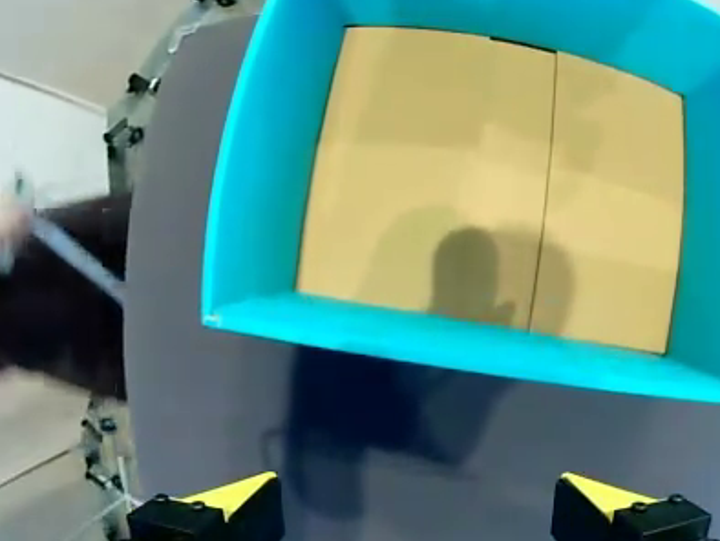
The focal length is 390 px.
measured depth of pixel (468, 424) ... 12.7in
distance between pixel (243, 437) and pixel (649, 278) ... 17.3in
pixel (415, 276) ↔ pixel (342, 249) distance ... 2.7in
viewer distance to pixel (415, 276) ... 13.1in
